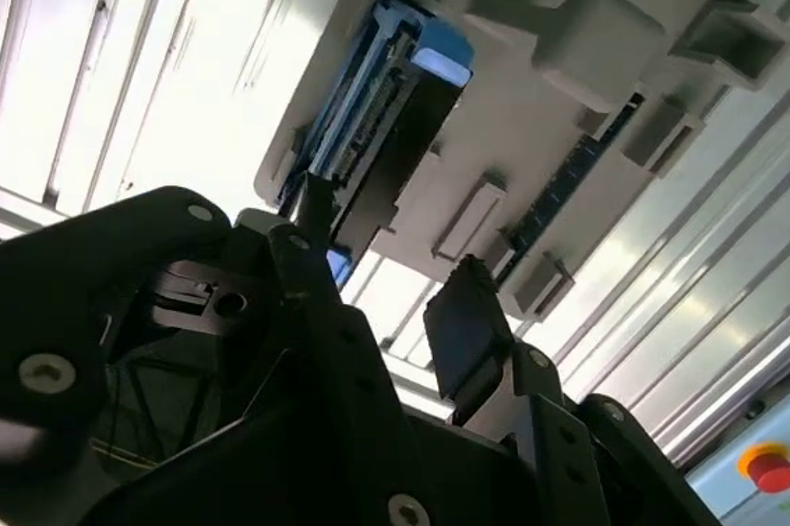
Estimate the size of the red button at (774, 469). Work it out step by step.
True size ≈ 2.8 cm
Edge pixels: (758, 487), (785, 459)
Apparent size = √((785 - 758)² + (487 - 459)²) = 39 px
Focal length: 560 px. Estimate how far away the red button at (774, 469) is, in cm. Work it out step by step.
Distance from the camera = focal length × true size / apparent size = 560 × 2.8 / 39 = 40.2 cm
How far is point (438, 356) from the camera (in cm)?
14.1
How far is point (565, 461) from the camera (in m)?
0.09
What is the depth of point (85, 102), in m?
0.31
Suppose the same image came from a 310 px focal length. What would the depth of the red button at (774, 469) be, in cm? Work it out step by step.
Distance from the camera = focal length × true size / apparent size = 310 × 2.8 / 39 = 22.3 cm
